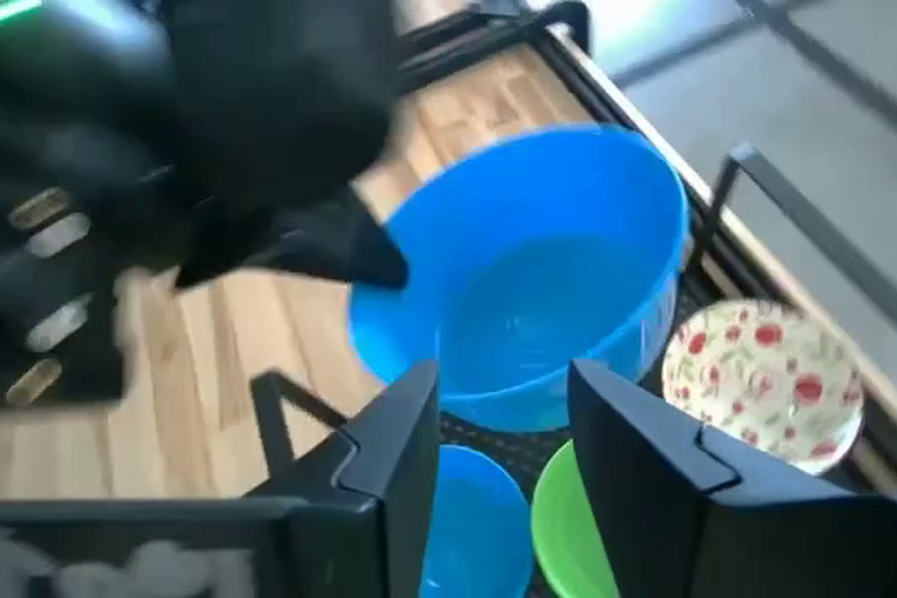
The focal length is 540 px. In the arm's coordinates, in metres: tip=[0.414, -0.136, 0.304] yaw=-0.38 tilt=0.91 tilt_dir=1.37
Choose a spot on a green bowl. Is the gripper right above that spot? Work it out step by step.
Green bowl: pixel (558, 519)
Where the gripper would land: (579, 547)
Gap right in the picture ≈ -0.011 m
Gap up in the picture ≈ 0.016 m
Picture right, in the arm's axes = (cos(yaw), sin(yaw)) = (cos(-0.38), sin(-0.38)) = (0.929, -0.371)
Picture up, in the arm's axes = (-sin(yaw), cos(yaw)) = (0.371, 0.929)
Move = gap right × picture right + gap up × picture up = -0.011 × (0.929, -0.371) + 0.016 × (0.371, 0.929) = (-0.004, 0.019) m
New position = tip + move = (0.414, -0.136) + (-0.004, 0.019) = (0.410, -0.117) m
Length of the move = √((-0.004)² + 0.019²) = 0.019 m
Lined up (within 0.02 m)? 0.019 < 0.02, so yes
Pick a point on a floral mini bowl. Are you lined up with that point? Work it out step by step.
Floral mini bowl: pixel (761, 381)
Where the gripper would land: (579, 547)
Gap right in the picture ≈ 0.140 m
Gap up in the picture ≈ 0.105 m
Picture right, in the arm's axes = (cos(yaw), sin(yaw)) = (cos(-0.38), sin(-0.38)) = (0.929, -0.371)
Picture up, in the arm's axes = (-sin(yaw), cos(yaw)) = (0.371, 0.929)
Move = gap right × picture right + gap up × picture up = 0.140 × (0.929, -0.371) + 0.105 × (0.371, 0.929) = (0.169, 0.046) m
New position = tip + move = (0.414, -0.136) + (0.169, 0.046) = (0.583, -0.090) m
Length of the move = √(0.169² + 0.046²) = 0.175 m
Lined up (within 0.02 m)? 0.175 ≥ 0.02, so no
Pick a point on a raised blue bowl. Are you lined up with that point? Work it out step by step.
Raised blue bowl: pixel (517, 316)
Where the gripper would land: (579, 547)
Gap right in the picture ≈ -0.009 m
Gap up in the picture ≈ 0.064 m
Picture right, in the arm's axes = (cos(yaw), sin(yaw)) = (cos(-0.38), sin(-0.38)) = (0.929, -0.371)
Picture up, in the arm's axes = (-sin(yaw), cos(yaw)) = (0.371, 0.929)
Move = gap right × picture right + gap up × picture up = -0.009 × (0.929, -0.371) + 0.064 × (0.371, 0.929) = (0.015, 0.063) m
New position = tip + move = (0.414, -0.136) + (0.015, 0.063) = (0.429, -0.073) m
Length of the move = √(0.015² + 0.063²) = 0.065 m
Lined up (within 0.02 m)? 0.065 ≥ 0.02, so no
